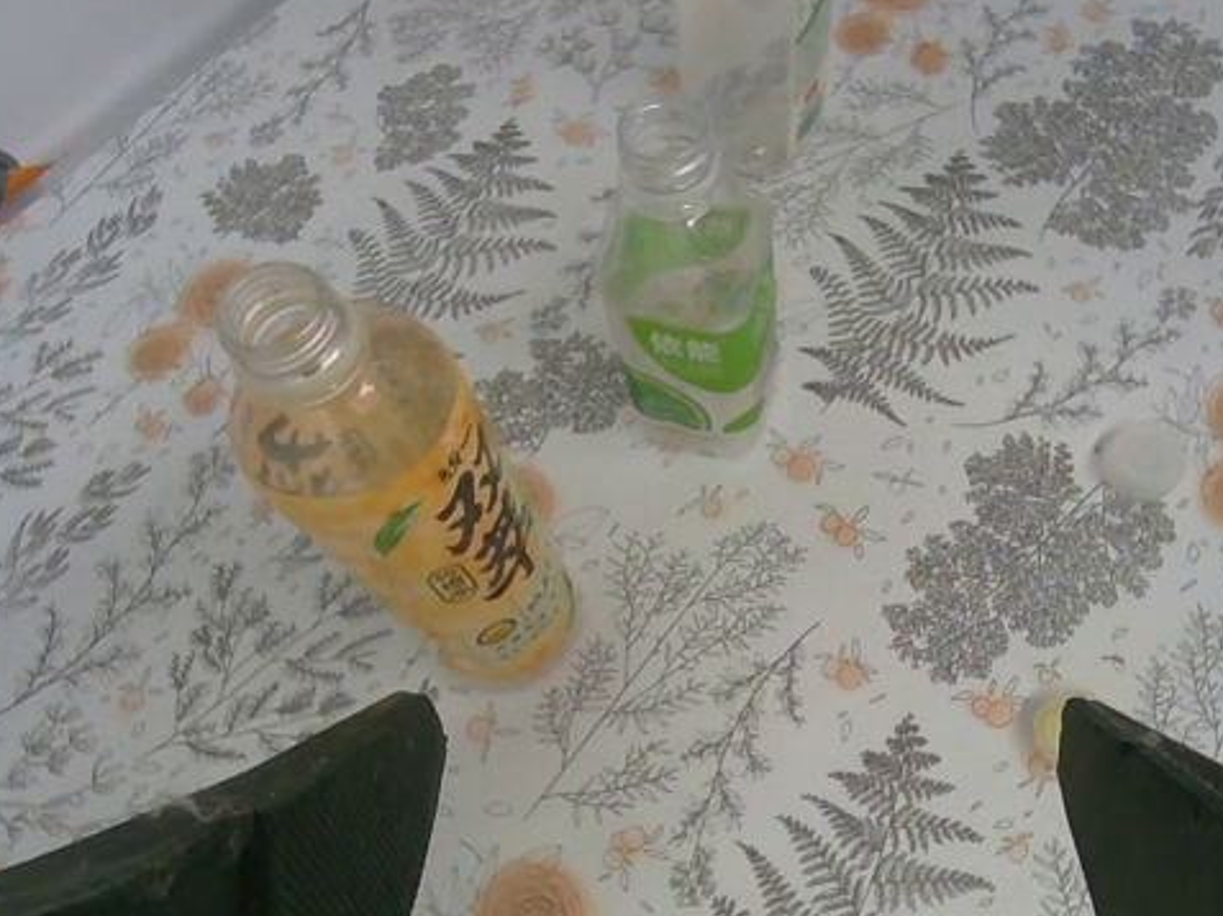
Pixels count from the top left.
Query: If the robot visits the amber bottle at <401, 475> first and then the loose whitish cap at <1139, 458>, which way does it travel between them, right or left?
Result: right
Query: Which side edge of the image is the loose whitish cap at <1139, 458> not close to, left or right?
Result: left
Query: If pixel size alone were used to judge real size, would that method underestimate or overestimate the loose whitish cap at <1139, 458> relative to the amber bottle at <401, 475>?
Result: underestimate
Query: With depth measured from the camera, does `depth(the amber bottle at <401, 475>) < depth(the loose whitish cap at <1139, 458>)` hold?
Result: yes
